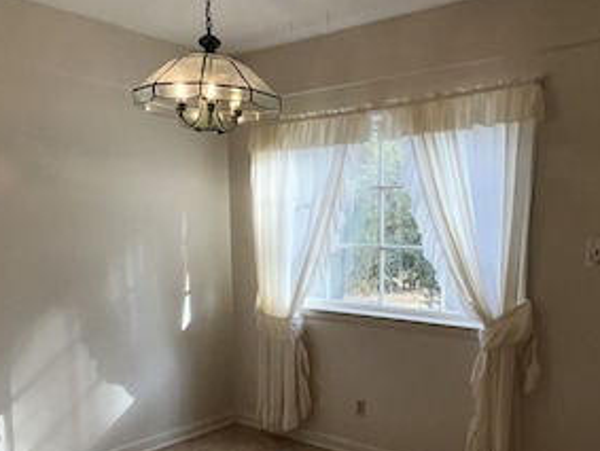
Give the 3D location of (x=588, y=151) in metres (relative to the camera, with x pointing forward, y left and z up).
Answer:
(2.41, -1.34, 0.34)

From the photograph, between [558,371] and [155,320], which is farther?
[155,320]

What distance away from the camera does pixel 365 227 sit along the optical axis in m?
3.51

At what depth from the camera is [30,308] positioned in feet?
10.8

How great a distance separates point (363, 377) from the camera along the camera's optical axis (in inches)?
132

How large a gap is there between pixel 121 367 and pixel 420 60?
2.55 m

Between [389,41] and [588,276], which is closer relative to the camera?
[588,276]

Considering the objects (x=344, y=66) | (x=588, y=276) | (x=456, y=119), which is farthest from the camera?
(x=344, y=66)

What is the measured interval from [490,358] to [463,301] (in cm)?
34

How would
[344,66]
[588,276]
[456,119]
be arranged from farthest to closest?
1. [344,66]
2. [456,119]
3. [588,276]

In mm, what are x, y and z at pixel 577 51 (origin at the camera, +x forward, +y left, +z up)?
(2472, -1289, 795)

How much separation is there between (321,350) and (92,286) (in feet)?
4.56

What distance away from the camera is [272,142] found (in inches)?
149

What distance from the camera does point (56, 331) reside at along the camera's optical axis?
337cm

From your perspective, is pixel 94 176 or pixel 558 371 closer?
pixel 558 371

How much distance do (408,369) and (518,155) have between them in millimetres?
1361

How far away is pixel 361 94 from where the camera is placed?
3.34 metres

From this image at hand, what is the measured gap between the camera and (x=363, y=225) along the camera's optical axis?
352 cm

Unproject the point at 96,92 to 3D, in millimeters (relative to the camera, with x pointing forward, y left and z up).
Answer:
(3590, 1092, 719)

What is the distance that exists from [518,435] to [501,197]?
4.01 ft

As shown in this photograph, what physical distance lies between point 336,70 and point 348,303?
1421mm

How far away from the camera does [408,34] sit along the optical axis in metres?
3.14

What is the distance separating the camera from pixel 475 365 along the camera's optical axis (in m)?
2.72
